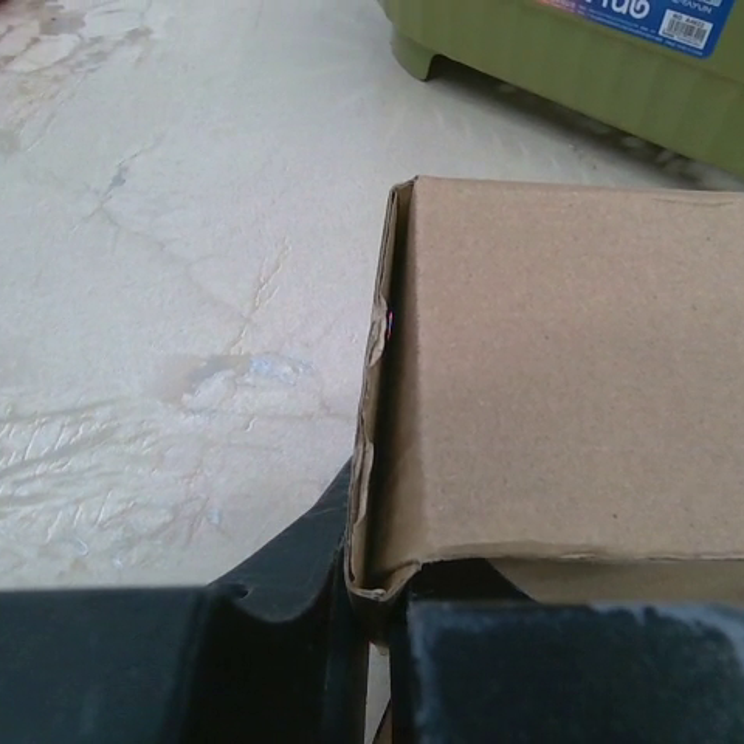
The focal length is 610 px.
Taken left-right from the claw, the blue label at (687, 27) is located 111 mm right.
The left-right offset of the box at (636, 394) with respect to the end effector is 35 mm right.
The axial distance from the jaws to the blue label at (687, 27) is 170 mm.
